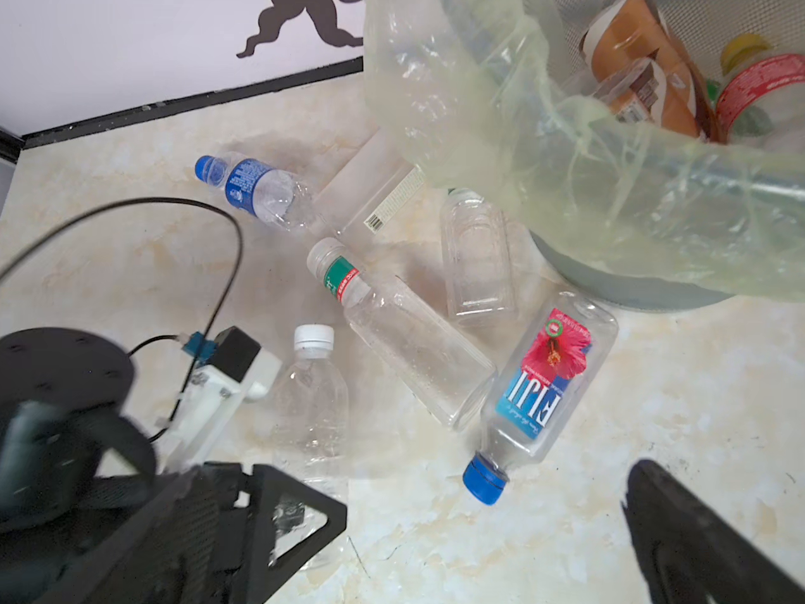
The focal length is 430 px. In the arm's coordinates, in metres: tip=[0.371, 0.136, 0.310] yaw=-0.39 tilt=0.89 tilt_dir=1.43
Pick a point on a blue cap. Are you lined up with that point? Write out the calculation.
Blue cap: pixel (485, 482)
Going straight down, the gripper lands at: (513, 443)
Gap right in the picture ~ -0.023 m
Gap up in the picture ~ -0.025 m
Picture right, in the arm's axes = (cos(yaw), sin(yaw)) = (cos(-0.39), sin(-0.39)) = (0.925, -0.380)
Picture up, in the arm's axes = (-sin(yaw), cos(yaw)) = (0.380, 0.925)
Move = gap right * picture right + gap up * picture up = -0.023 * (0.925, -0.380) + (-0.025) * (0.380, 0.925) = (-0.031, -0.014) m
Target = tip + move = (0.371, 0.136) + (-0.031, -0.014) = (0.340, 0.122) m
Length of the move = sqrt((-0.031)**2 + (-0.014)**2) = 0.034 m
Lined up (within 0.02 m)? 0.034 >= 0.02, so no
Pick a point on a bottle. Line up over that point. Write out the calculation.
Bottle: pixel (565, 345)
Going straight down, the gripper lands at: (513, 443)
Gap right in the picture ~ 0.045 m
Gap up in the picture ~ 0.063 m
Picture right, in the arm's axes = (cos(yaw), sin(yaw)) = (cos(-0.39), sin(-0.39)) = (0.925, -0.380)
Picture up, in the arm's axes = (-sin(yaw), cos(yaw)) = (0.380, 0.925)
Move = gap right * picture right + gap up * picture up = 0.045 * (0.925, -0.380) + 0.063 * (0.380, 0.925) = (0.066, 0.041) m
Target = tip + move = (0.371, 0.136) + (0.066, 0.041) = (0.437, 0.177) m
Length of the move = sqrt(0.066**2 + 0.041**2) = 0.078 m
Already lined up (within 0.02 m)? 0.078 >= 0.02, so no
